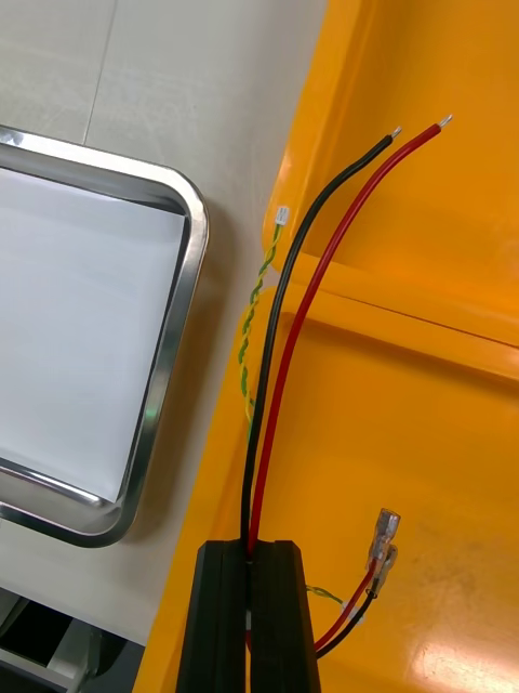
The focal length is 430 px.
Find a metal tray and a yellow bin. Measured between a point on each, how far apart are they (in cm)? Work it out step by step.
Metal tray: pixel (168, 356), depth ≈ 26.8 cm
Yellow bin: pixel (434, 434), depth ≈ 27.8 cm
Offset in the image plane ≈ 17.9 cm
Depth offset = 27.8 - 26.8 = 1.0 cm
Distance = √(offset in the image plane² + depth offset²) = √(17.9² + 1.0²) = 17.9 cm
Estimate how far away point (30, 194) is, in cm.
30.2
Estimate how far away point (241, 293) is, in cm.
29.0
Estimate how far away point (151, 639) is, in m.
0.249
